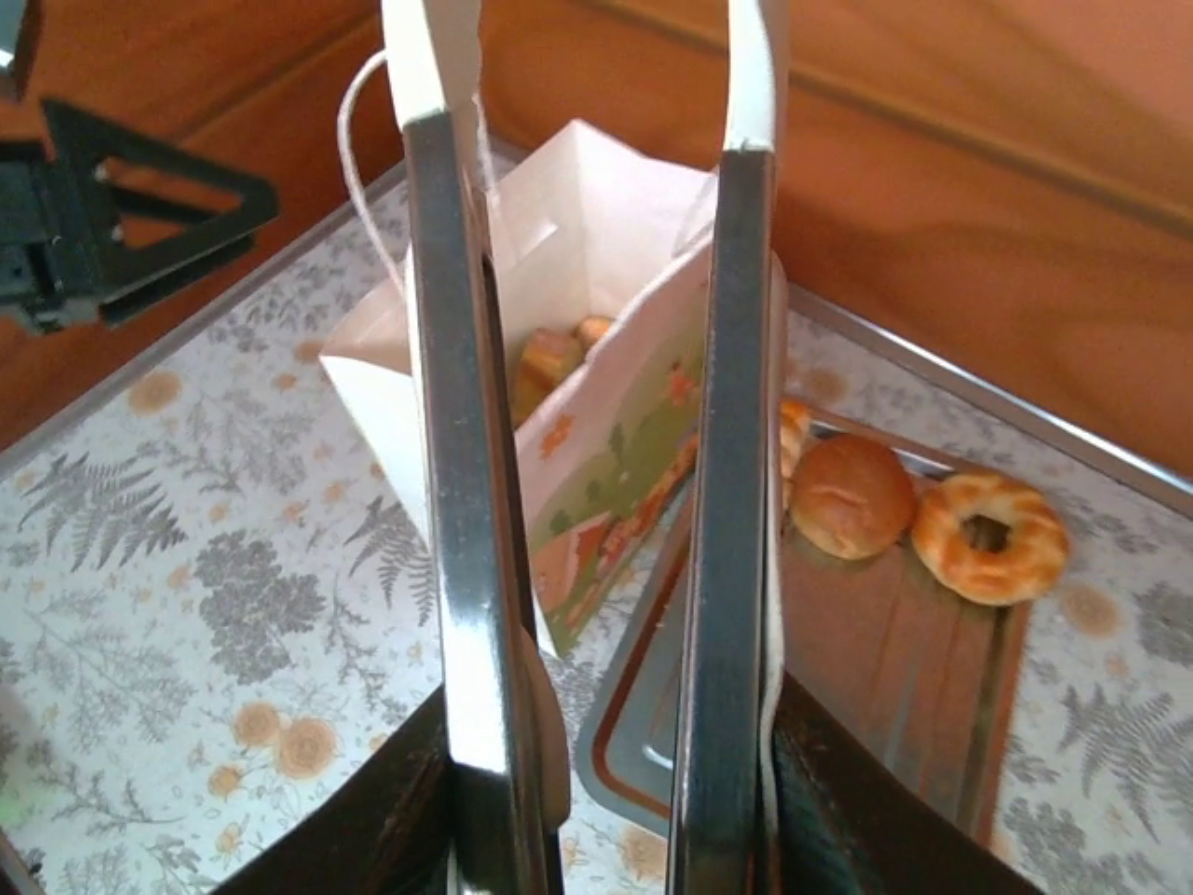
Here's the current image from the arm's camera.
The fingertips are 0.42 metres off the table.
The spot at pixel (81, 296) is 0.34 metres above the table.
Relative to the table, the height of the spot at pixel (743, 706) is 0.44 metres.
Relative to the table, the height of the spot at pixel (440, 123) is 0.46 metres.
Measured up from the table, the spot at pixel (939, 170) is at 0.15 metres.
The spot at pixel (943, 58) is 0.23 metres above the table.
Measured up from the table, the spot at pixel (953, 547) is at 0.03 metres.
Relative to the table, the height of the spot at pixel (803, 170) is 0.10 metres.
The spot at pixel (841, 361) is 0.00 metres above the table.
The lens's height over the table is 0.52 metres.
